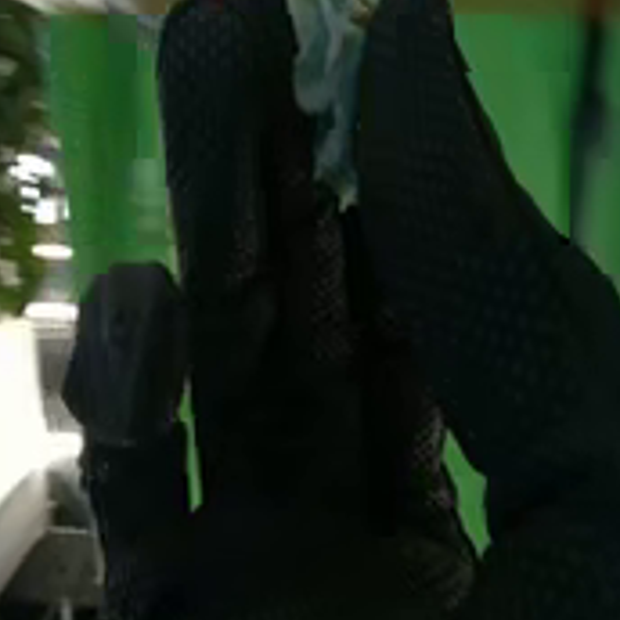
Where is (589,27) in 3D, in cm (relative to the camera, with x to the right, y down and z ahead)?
(26.4, -15.1, 39.8)

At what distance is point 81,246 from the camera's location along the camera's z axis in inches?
48.55

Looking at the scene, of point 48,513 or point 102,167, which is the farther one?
point 48,513

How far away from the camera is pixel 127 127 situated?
1.228 metres

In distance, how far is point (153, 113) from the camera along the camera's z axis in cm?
123.1

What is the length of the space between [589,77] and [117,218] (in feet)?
4.034

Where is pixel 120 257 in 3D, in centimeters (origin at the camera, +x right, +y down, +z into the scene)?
(-61.3, -9.5, 127.6)

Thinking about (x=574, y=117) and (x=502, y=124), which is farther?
(x=502, y=124)

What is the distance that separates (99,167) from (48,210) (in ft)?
5.235

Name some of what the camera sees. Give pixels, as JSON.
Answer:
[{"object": "pale blue-green flower", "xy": [329, 34]}]

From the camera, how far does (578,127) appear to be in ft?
1.351

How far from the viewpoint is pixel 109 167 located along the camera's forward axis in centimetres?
123.2

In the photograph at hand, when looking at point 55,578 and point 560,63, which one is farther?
point 55,578

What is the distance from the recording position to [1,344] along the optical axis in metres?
2.702

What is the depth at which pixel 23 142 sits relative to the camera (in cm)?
233.4

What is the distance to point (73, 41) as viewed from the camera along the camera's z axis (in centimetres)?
114.0

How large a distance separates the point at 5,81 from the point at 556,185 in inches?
108.43

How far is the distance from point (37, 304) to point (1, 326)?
1.352 feet
